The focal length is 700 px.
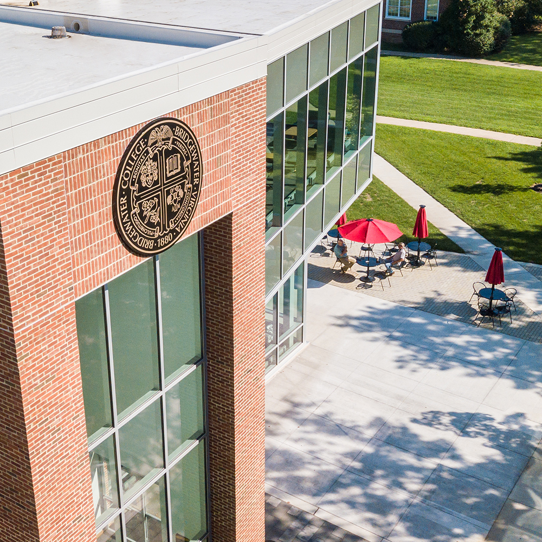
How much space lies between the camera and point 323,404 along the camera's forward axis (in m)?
17.2

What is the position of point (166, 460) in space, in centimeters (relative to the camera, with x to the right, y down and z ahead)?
(-157, 284, 1040)

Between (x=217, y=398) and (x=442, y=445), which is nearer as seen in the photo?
(x=217, y=398)

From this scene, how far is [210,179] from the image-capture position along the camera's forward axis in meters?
9.23

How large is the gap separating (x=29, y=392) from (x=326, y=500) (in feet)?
29.1

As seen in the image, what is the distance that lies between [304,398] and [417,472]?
3.49 metres

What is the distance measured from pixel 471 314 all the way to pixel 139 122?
15821 millimetres

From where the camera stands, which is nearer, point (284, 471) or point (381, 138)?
point (284, 471)

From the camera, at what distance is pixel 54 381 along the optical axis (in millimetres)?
7324

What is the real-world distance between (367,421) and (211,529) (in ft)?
18.6

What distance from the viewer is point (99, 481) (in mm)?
9172

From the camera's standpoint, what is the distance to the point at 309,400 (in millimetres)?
17344

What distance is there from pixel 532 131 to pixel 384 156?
8.70m

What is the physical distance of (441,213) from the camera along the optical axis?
92.5 feet

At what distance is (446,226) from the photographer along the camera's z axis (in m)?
27.1

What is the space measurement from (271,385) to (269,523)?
4.61 m

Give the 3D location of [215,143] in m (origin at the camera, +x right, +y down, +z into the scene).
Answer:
(-0.72, -1.67, 9.16)

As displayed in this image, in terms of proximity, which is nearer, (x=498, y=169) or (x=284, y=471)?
(x=284, y=471)

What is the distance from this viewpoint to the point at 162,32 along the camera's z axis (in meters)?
10.4

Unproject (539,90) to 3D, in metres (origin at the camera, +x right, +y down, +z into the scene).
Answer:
(15.95, -10.74, 41.34)

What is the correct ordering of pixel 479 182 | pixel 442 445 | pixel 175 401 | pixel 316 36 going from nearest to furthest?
pixel 175 401, pixel 316 36, pixel 442 445, pixel 479 182

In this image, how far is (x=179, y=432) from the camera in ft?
35.0

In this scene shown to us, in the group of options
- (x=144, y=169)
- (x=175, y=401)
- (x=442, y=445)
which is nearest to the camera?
(x=144, y=169)
